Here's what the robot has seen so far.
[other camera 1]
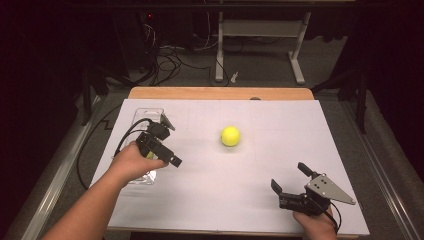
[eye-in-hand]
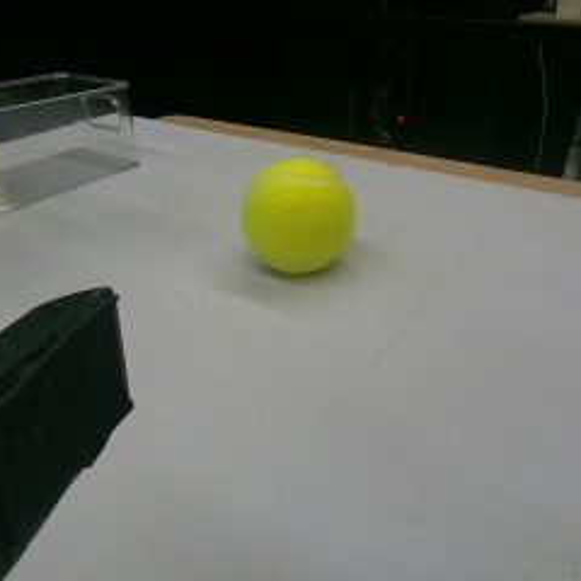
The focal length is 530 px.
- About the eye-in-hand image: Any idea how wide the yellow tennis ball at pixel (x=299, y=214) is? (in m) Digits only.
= 0.061
